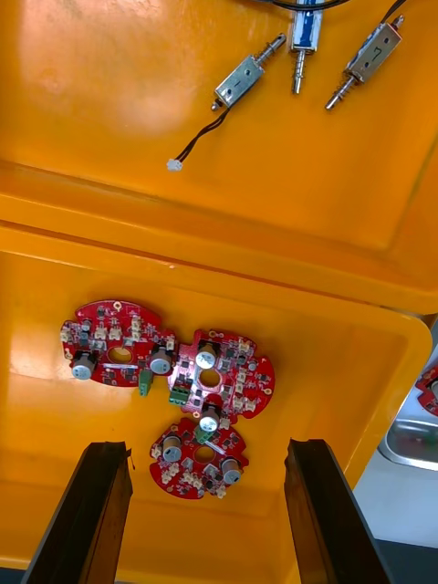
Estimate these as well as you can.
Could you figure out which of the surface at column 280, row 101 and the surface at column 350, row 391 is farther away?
surface at column 350, row 391
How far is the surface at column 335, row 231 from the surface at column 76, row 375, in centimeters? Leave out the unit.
22.8
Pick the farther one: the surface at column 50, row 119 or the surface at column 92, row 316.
surface at column 92, row 316
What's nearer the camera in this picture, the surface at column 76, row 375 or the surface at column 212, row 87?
surface at column 212, row 87
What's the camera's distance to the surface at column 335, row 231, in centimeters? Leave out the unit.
26.5
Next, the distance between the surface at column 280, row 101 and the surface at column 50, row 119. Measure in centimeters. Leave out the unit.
15.1
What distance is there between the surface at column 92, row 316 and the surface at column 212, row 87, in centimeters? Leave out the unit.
18.1
